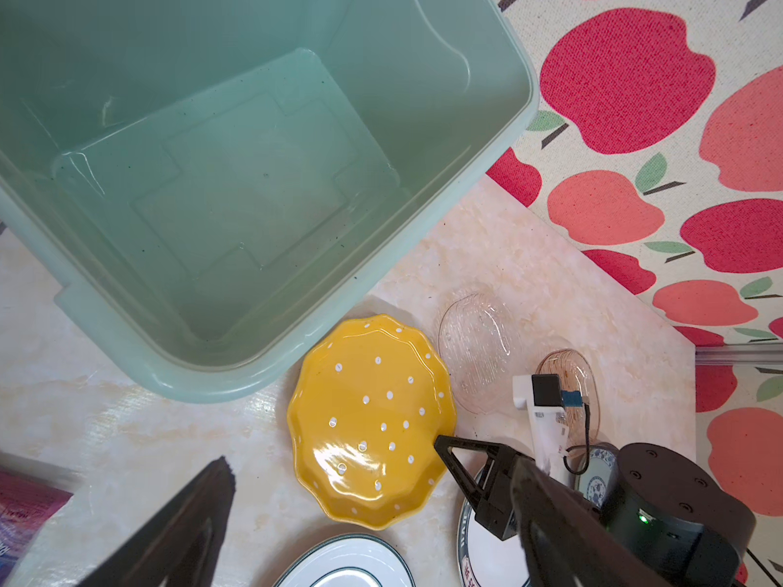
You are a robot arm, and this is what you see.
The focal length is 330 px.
Suppose the mint-green plastic bin seen at (217, 155) gets nudged to the right in the picture; would it end up more centred?
=> yes
With the camera turning leftward, would whatever is at the centre of the current view leave the shot later or earlier than the mint-green plastic bin seen at (217, 155)?
=> earlier
